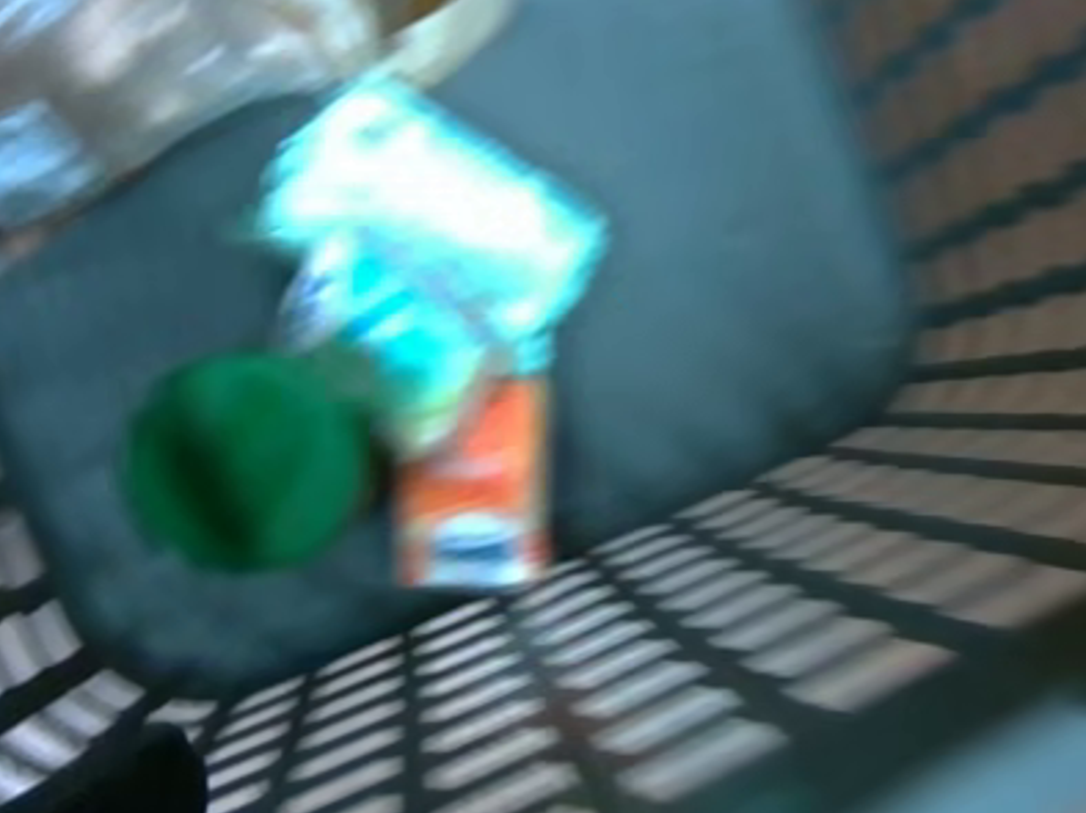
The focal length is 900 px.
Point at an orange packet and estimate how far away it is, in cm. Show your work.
Pixel: (472, 494)
Edges: (470, 423), (473, 588)
Span in pixels = √((473 − 470)² + (588 − 423)²) = 165 px
Physical span ≈ 6.0 cm
Distance from the camera = focal length × physical span / span in pixels = 900 × 6.0 / 165 = 32.7 cm
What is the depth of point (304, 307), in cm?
30.7
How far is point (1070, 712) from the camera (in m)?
0.142
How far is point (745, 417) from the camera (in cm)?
38.4
